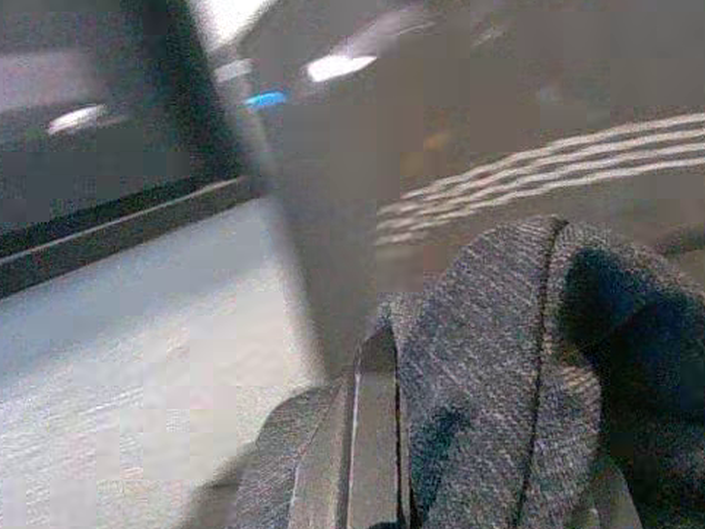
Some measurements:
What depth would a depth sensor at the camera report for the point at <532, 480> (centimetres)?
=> 6.1 cm
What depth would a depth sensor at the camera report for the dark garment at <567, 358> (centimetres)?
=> 6.8 cm
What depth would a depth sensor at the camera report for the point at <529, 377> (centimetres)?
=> 6.4 cm
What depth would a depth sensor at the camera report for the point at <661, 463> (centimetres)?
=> 8.5 cm
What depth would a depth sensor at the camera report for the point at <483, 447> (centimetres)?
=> 6.3 cm
